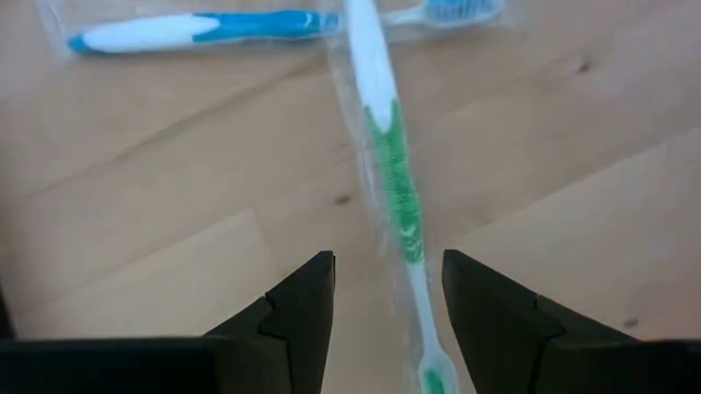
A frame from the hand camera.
In the hand cam, gripper up or down to aim squarely at the green-handled toothbrush seen at (x=395, y=187)? Up.
How far forward must the end effector still travel before its fingertips draw even with the blue-handled toothbrush seen at (x=208, y=31)? Don't use digits. Six centimetres.
The blue-handled toothbrush seen at (x=208, y=31): left or right of the hand? Left.
